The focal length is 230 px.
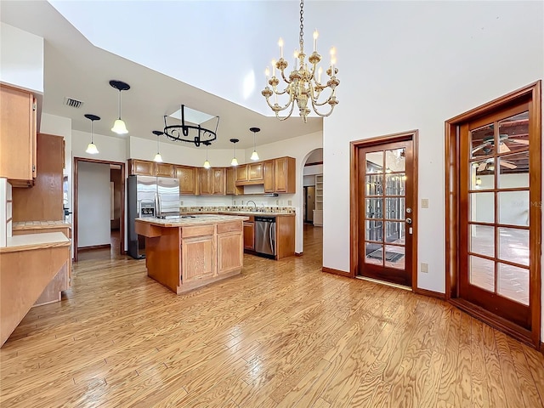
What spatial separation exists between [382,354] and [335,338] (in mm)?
368

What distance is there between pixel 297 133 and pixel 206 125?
186cm

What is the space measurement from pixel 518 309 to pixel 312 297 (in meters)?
1.86

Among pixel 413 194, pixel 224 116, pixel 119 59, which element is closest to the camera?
pixel 119 59

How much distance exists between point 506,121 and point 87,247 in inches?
310

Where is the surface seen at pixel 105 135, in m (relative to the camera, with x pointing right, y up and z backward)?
(-3.63, 1.49, -5.12)

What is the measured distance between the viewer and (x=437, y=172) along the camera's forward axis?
9.20ft

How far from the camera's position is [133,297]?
9.23ft

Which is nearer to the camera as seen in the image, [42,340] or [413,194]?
[42,340]

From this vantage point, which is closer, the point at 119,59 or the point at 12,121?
the point at 12,121

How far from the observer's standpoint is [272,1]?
3295 mm

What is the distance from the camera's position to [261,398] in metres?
1.39

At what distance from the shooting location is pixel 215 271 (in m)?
3.32

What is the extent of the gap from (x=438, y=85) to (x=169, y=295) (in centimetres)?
405

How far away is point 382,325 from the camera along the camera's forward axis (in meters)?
2.19

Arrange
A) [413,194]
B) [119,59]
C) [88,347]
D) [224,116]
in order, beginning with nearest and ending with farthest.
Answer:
[88,347], [119,59], [413,194], [224,116]

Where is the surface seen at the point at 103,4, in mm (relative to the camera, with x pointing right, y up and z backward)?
(-1553, 1835, -2160)

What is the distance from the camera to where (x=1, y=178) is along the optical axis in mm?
1985

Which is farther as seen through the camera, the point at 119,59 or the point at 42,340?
the point at 119,59

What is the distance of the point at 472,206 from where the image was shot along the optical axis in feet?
8.38

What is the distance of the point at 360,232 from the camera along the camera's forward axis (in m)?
3.57

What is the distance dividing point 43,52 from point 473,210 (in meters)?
4.61

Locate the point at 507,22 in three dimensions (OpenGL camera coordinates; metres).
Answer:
(2.08, 1.61, -2.08)
